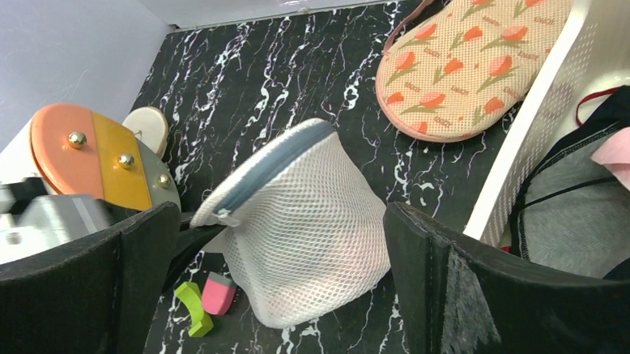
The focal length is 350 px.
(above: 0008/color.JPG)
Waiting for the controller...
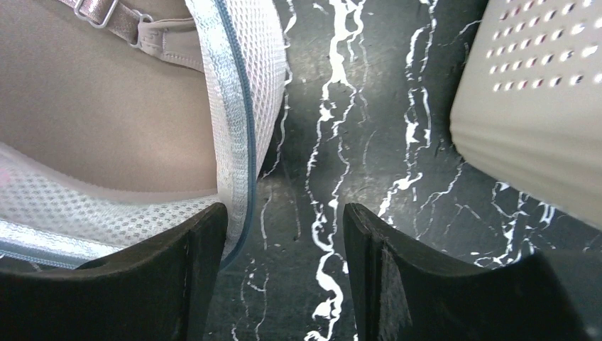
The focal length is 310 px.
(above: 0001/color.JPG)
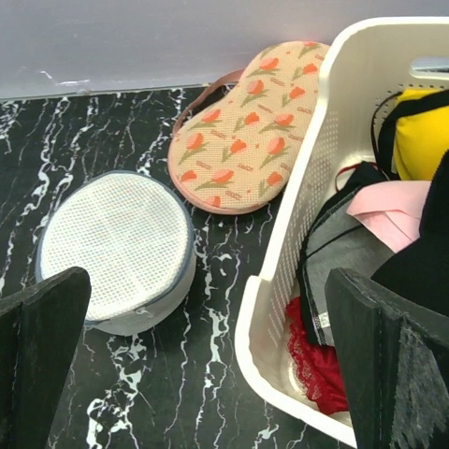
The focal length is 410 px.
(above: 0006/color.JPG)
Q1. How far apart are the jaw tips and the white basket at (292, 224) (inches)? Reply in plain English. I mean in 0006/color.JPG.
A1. The white basket at (292, 224) is located 9.1 inches from the end effector's fingertips.

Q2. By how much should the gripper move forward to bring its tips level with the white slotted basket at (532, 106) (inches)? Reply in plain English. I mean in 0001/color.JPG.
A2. Projected onto the approach axis, the distance from the fingertips to the white slotted basket at (532, 106) comes to 0.6 inches.

